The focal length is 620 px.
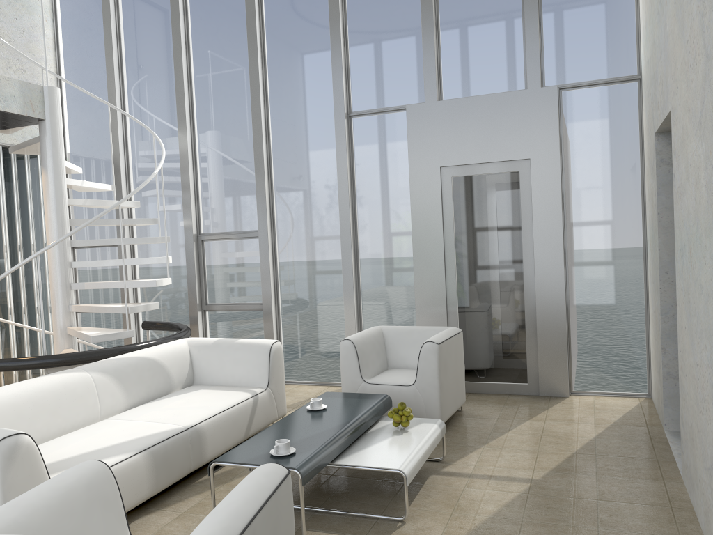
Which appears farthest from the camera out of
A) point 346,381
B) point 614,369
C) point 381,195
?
point 381,195

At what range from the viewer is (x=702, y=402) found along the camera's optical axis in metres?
2.78

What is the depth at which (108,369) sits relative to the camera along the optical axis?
418 centimetres

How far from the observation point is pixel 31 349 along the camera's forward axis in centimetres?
703

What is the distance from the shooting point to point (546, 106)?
5.33 m

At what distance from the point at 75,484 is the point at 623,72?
507 cm

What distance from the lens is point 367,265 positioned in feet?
20.1

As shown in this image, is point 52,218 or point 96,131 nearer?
point 52,218

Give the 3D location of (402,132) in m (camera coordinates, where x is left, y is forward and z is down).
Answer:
(-0.44, 5.91, -1.30)

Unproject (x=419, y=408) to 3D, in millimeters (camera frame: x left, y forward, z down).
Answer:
(-464, 4551, 1039)

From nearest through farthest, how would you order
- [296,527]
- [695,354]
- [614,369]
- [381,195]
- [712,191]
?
[712,191] → [695,354] → [296,527] → [614,369] → [381,195]

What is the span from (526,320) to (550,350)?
33 centimetres

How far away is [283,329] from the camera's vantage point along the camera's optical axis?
6.48 meters

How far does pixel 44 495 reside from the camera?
193cm

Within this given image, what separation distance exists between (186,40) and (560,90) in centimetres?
394

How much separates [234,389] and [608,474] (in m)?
2.63

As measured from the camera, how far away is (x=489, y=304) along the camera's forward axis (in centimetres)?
563

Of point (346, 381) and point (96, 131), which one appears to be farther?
point (96, 131)

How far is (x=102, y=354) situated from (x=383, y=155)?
309 centimetres

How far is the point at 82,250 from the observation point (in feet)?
24.2

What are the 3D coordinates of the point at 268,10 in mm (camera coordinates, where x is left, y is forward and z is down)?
(904, 6337, -2633)

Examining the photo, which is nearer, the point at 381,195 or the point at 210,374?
the point at 210,374

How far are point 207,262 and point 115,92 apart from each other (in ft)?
7.22
